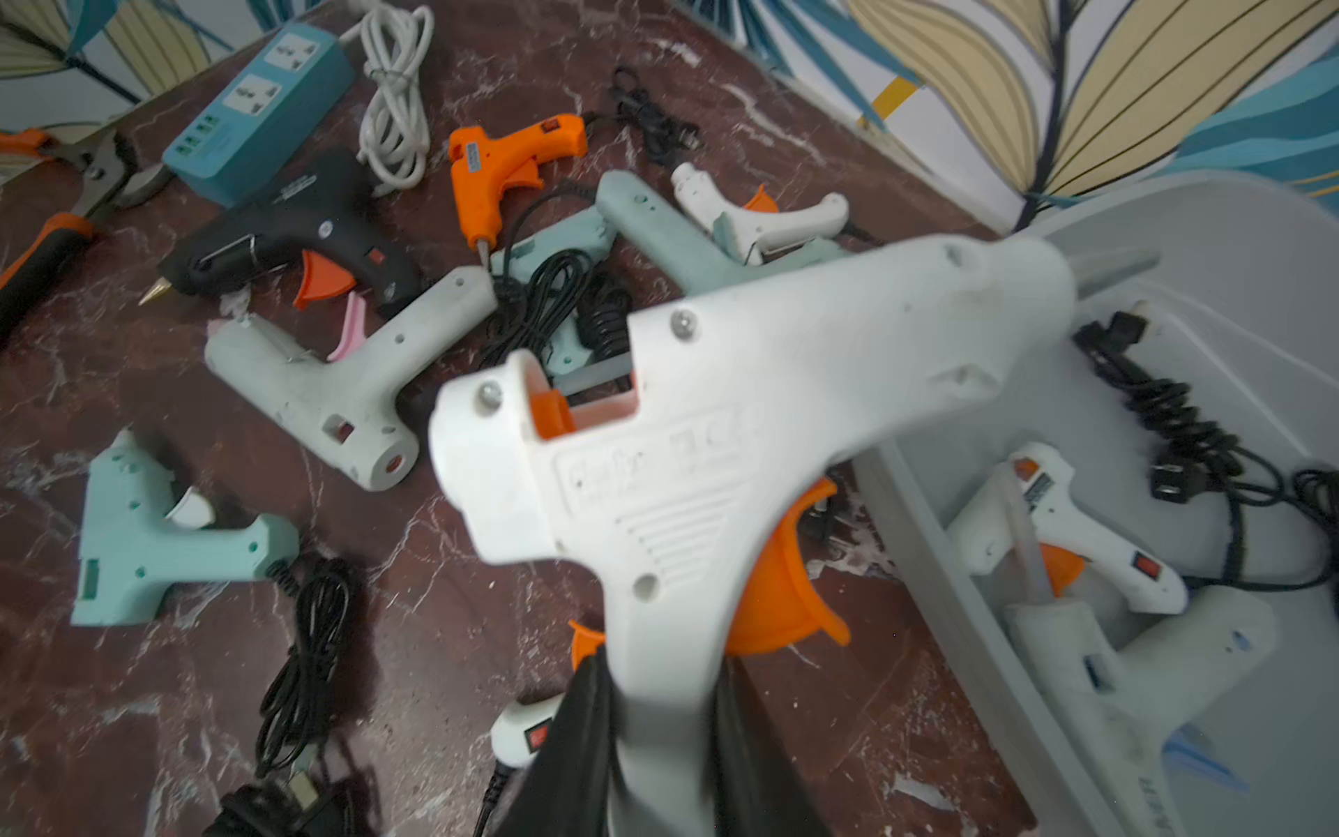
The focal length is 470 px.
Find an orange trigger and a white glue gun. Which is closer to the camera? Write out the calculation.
Orange trigger: pixel (328, 280), depth ≈ 33.2 cm
White glue gun: pixel (1081, 545), depth ≈ 27.8 cm
Comparison: 27.8 < 33.2
Answer: white glue gun
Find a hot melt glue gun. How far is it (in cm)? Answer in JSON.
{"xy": [653, 495], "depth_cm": 7.4}
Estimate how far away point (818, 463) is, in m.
0.076
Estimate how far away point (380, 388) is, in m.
0.291
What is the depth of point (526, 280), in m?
0.325
